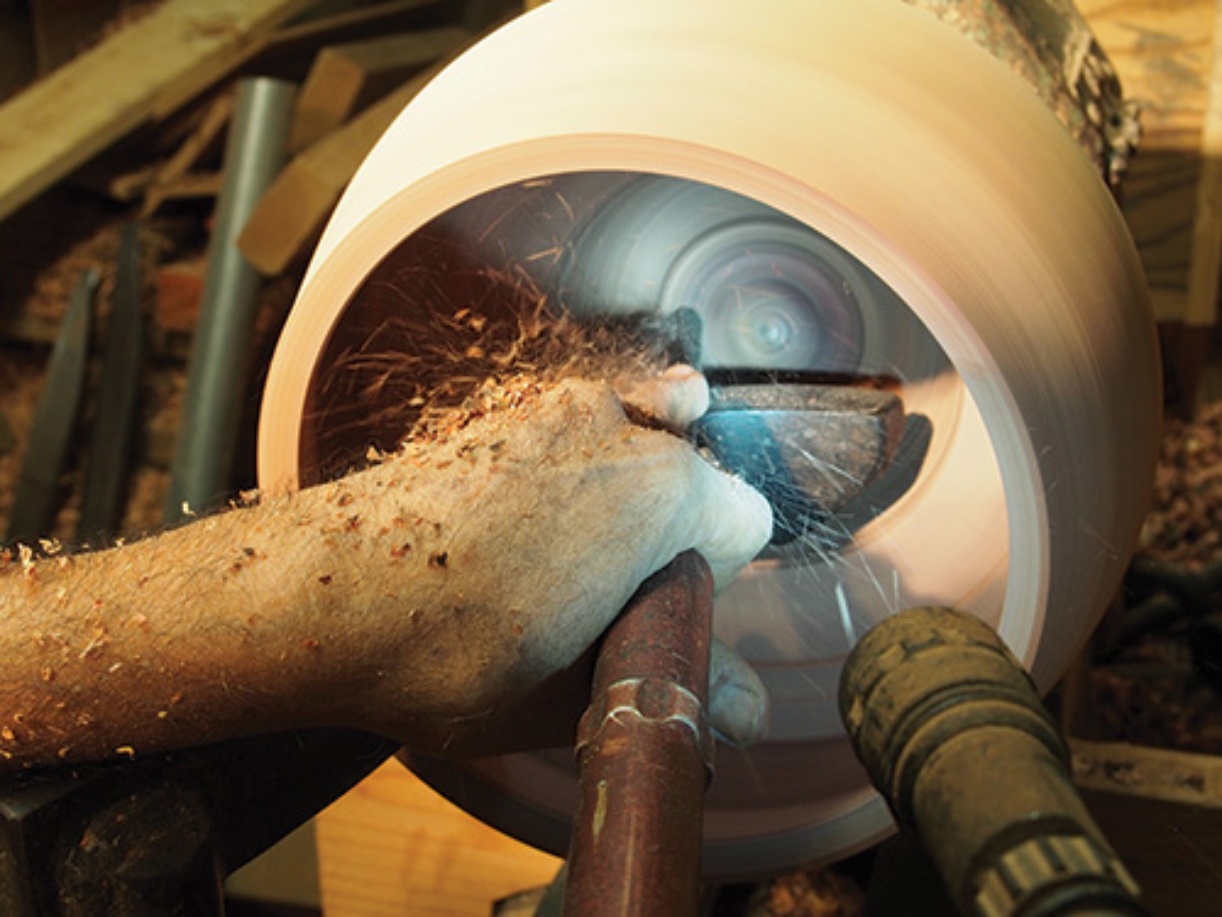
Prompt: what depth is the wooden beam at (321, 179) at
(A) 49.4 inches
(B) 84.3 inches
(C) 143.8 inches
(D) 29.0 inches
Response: A

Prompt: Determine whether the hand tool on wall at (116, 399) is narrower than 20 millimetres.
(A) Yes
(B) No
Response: B

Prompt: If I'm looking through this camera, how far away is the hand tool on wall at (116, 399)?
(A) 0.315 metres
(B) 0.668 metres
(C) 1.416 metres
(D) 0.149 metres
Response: C

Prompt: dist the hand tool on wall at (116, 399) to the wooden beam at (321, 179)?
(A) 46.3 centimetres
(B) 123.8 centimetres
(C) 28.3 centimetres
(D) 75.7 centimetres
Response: C

